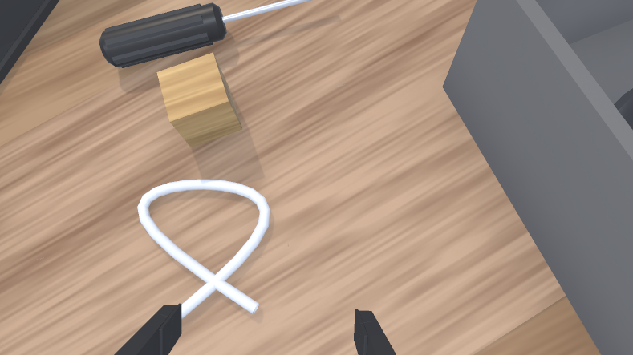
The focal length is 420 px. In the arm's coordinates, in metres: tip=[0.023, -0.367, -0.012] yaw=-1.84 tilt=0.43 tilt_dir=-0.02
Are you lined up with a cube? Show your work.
Cube: at (199, 100)
Going straight down, the gripper lands at: (280, 323)
Offset right in the image ≈ -0.040 m
Offset up in the image ≈ 0.102 m
Image right, in the arm's axes = (cos(yaw), sin(yaw)) = (cos(-1.84), sin(-1.84)) = (-0.266, -0.964)
Image up, in the arm's axes = (-sin(yaw), cos(yaw)) = (0.964, -0.266)
Move = offset right × image right + offset up × image up = -0.040 × (-0.266, -0.964) + 0.102 × (0.964, -0.266) = (0.109, 0.011) m
New position = tip + move = (0.023, -0.367) + (0.109, 0.011) = (0.132, -0.356) m
Length of the move = √(0.109² + 0.011²) = 0.110 m
Lined up (within 0.02 m)? 0.110 ≥ 0.02, so no
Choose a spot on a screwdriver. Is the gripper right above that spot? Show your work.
Screwdriver: at (172, 33)
Going straight down, the gripper lands at: (280, 323)
Offset right in the image ≈ -0.064 m
Offset up in the image ≈ 0.153 m
Image right, in the arm's axes = (cos(yaw), sin(yaw)) = (cos(-1.84), sin(-1.84)) = (-0.266, -0.964)
Image up, in the arm's axes = (-sin(yaw), cos(yaw)) = (0.964, -0.266)
Move = offset right × image right + offset up × image up = -0.064 × (-0.266, -0.964) + 0.153 × (0.964, -0.266) = (0.165, 0.021) m
New position = tip + move = (0.023, -0.367) + (0.165, 0.021) = (0.188, -0.346) m
Length of the move = √(0.165² + 0.021²) = 0.166 m
Lined up (within 0.02 m)? 0.166 ≥ 0.02, so no
